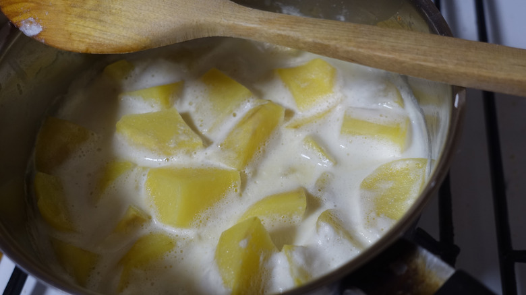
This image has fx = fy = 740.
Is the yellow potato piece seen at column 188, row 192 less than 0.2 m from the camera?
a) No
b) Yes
a
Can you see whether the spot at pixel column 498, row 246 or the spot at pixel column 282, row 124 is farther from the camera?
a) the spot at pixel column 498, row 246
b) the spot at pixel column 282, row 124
b
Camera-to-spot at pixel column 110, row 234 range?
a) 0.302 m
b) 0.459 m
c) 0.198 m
a
